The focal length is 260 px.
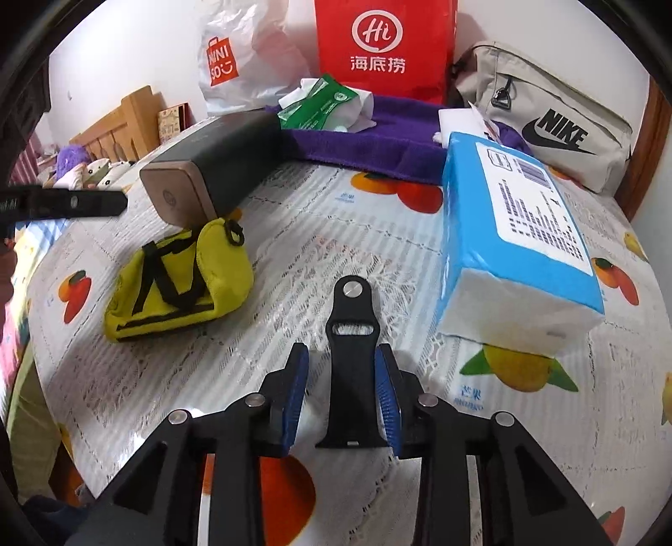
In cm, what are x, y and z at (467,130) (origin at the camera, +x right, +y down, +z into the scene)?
(12.8, -15.8, 20.6)

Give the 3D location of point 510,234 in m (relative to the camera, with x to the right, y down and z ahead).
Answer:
(0.075, -0.023, 0.096)

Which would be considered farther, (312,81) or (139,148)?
(139,148)

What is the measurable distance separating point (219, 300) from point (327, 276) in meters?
0.07

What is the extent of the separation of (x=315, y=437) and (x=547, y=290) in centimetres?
11.8

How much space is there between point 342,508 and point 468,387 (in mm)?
83

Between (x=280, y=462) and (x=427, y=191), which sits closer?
(x=280, y=462)

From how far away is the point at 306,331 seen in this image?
0.13 meters

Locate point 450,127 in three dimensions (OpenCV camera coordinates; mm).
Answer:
(115, -167, 217)

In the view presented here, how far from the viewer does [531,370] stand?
113 millimetres

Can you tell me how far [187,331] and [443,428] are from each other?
0.464 ft

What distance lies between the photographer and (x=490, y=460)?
0.167 feet

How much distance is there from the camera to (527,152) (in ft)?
0.89

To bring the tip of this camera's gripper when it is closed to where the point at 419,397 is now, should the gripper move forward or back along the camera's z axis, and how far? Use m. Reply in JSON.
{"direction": "back", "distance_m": 0.053}

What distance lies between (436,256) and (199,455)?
16.9 cm

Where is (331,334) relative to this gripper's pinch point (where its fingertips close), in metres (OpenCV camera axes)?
(-0.006, -0.012, 0.001)

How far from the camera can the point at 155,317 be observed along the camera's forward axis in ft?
0.39

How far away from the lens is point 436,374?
11.7cm

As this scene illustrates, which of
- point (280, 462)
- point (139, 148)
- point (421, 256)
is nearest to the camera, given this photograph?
point (280, 462)

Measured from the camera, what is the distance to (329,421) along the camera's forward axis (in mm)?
105

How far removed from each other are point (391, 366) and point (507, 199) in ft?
0.34

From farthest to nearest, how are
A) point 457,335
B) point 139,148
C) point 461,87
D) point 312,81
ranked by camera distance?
1. point 139,148
2. point 461,87
3. point 312,81
4. point 457,335

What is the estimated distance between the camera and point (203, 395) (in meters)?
0.11

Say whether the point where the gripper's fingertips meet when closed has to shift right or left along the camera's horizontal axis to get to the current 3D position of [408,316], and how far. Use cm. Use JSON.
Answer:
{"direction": "right", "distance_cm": 3.6}

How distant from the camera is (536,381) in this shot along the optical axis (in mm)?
108

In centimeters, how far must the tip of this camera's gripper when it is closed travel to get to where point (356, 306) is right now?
2.8
